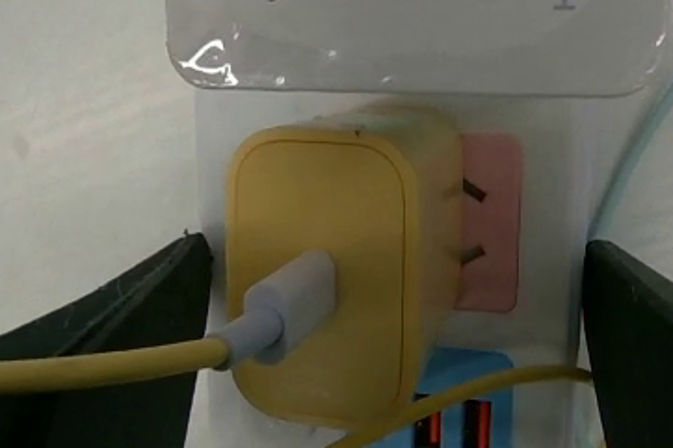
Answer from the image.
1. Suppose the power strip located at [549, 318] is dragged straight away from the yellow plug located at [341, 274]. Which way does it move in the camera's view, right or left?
right
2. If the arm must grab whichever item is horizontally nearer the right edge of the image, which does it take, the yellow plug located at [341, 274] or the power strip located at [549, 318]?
the power strip
